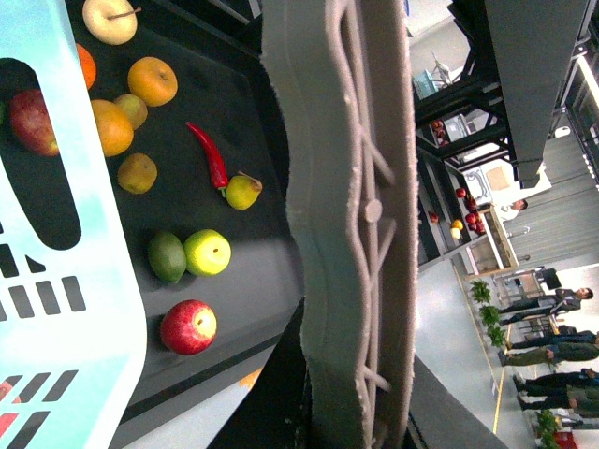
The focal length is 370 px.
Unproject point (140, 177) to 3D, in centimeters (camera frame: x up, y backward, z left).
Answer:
(7.5, -55.2, 23.4)

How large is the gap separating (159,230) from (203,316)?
0.157m

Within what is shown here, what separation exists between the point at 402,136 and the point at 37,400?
26.0 cm

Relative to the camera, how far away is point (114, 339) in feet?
0.758

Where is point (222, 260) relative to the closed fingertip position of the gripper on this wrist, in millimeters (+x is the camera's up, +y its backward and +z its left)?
(-31, -499, 132)

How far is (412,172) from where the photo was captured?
68 mm

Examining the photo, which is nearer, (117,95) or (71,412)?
(71,412)

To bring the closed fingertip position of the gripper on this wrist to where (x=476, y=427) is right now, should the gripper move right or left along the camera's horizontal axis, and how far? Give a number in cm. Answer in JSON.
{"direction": "right", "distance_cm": 2.1}

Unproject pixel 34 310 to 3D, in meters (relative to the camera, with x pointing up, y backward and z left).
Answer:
(-0.055, -0.246, 0.176)

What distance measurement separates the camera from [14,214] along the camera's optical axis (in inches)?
10.08

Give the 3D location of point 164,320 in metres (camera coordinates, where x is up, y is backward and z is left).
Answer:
(-0.131, -0.525, 0.190)

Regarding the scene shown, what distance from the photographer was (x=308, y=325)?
6.4 centimetres

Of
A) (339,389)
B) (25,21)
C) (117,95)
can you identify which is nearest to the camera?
(339,389)

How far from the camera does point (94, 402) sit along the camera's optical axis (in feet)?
0.681

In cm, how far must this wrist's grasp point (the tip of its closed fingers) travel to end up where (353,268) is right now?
4.2

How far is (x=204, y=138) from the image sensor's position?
2.396 ft

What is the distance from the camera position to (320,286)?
0.065 m

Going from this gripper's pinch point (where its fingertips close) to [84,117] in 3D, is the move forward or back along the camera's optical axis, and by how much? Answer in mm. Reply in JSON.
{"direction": "forward", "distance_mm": 101}

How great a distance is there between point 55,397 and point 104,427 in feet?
0.155

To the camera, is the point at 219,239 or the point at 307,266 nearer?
the point at 307,266

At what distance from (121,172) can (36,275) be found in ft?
1.096

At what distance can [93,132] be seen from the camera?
0.206 metres

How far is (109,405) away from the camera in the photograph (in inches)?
8.11

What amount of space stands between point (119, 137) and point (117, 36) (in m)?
0.208

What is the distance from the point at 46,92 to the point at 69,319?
0.138 metres

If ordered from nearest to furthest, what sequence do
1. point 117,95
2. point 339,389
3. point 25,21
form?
point 339,389 < point 25,21 < point 117,95

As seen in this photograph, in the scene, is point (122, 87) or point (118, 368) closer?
point (118, 368)
